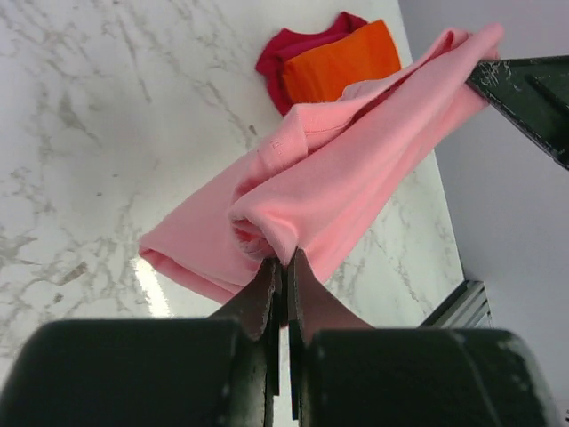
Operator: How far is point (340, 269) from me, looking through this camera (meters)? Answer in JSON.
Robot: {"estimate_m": 0.493}
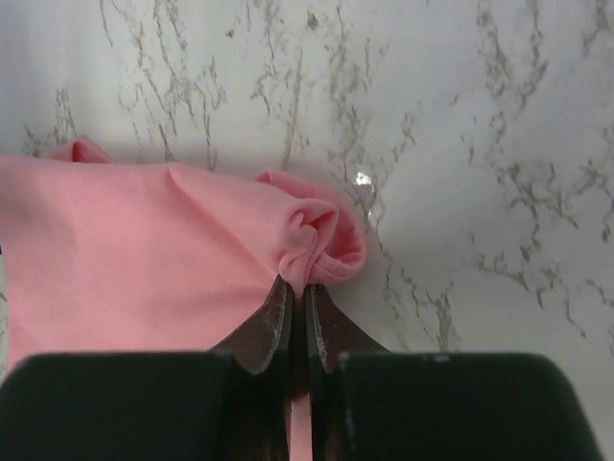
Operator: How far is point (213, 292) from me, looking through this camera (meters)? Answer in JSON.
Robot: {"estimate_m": 0.164}
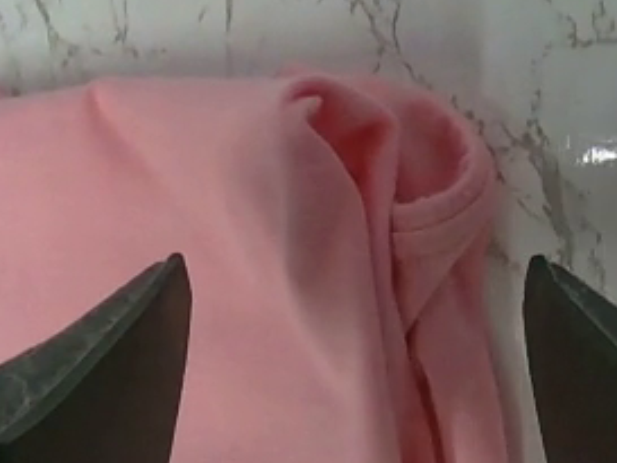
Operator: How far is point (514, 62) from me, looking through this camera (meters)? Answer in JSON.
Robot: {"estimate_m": 0.157}
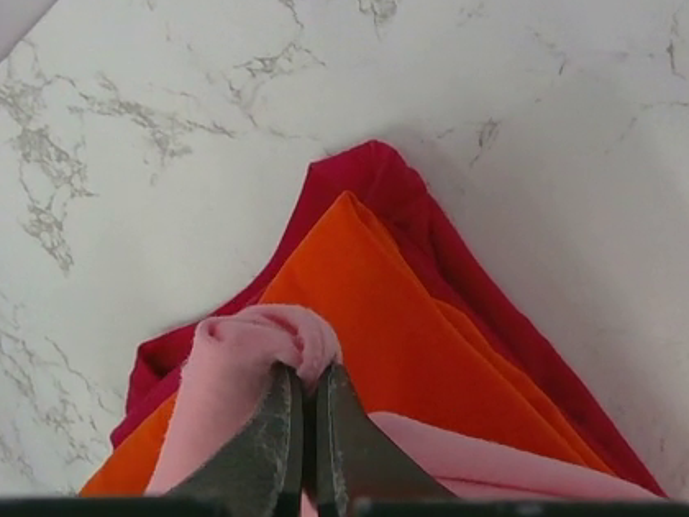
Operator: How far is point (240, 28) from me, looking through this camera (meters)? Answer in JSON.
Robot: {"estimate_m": 0.322}
